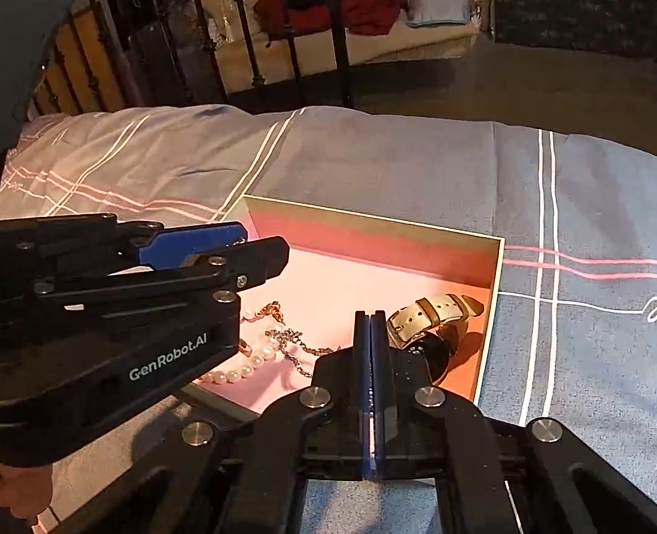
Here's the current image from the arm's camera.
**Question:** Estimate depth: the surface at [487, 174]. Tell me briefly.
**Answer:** Maybe 32.9 centimeters.

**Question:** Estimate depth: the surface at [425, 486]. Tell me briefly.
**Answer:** Maybe 17.9 centimeters.

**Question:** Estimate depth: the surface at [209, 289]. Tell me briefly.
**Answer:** Maybe 11.4 centimeters.

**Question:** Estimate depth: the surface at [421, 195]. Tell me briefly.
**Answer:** Maybe 33.0 centimeters.

